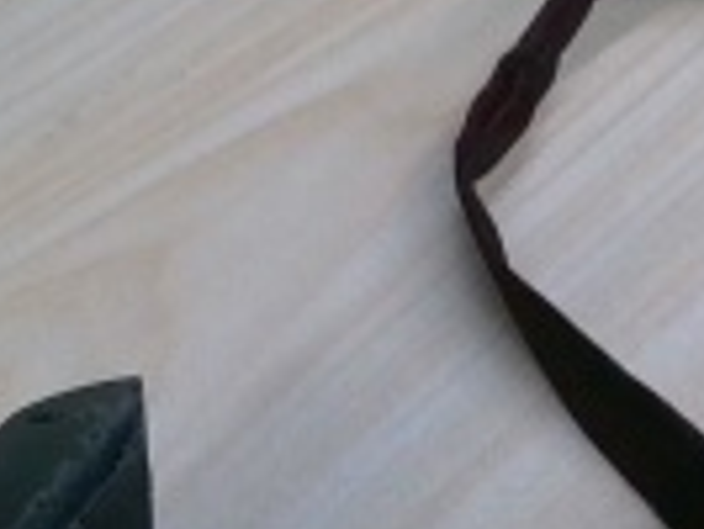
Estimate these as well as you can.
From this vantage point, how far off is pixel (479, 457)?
around 6.2 in

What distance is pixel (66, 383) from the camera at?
around 6.8 in

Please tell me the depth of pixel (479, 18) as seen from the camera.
around 8.1 in

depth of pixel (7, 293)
around 7.2 in

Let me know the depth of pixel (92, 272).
around 7.2 in

